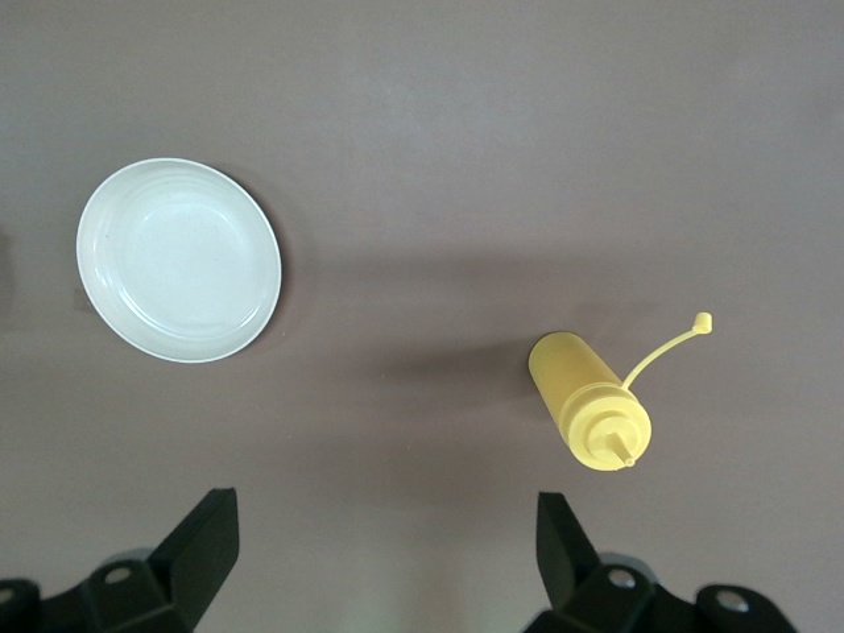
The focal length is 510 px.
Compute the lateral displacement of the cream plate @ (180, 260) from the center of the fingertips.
left 23.1 centimeters
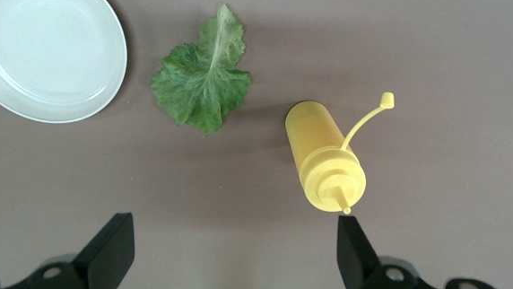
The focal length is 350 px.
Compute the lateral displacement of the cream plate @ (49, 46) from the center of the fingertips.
left 25.6 centimeters
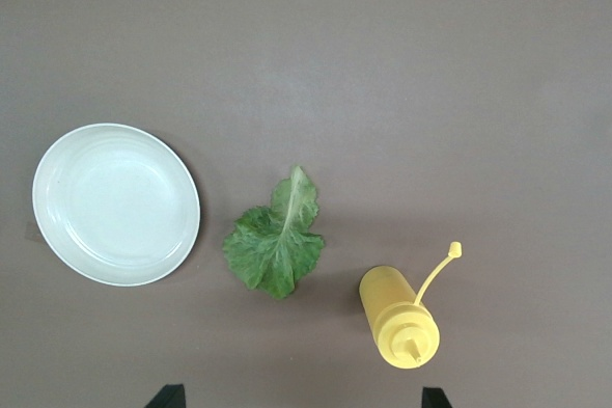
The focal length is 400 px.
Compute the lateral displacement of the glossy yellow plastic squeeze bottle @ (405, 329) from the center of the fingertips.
right 8.0 centimeters
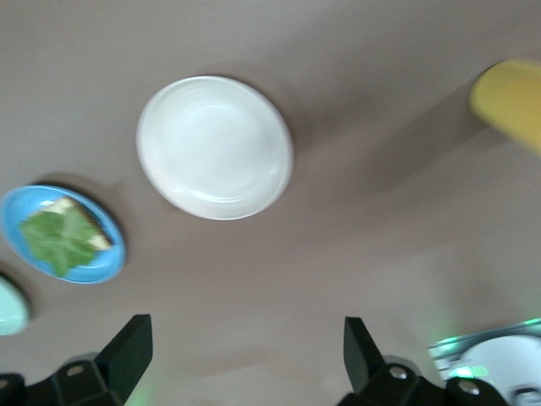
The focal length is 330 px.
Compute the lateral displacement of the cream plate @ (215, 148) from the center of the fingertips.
left 6.4 centimeters
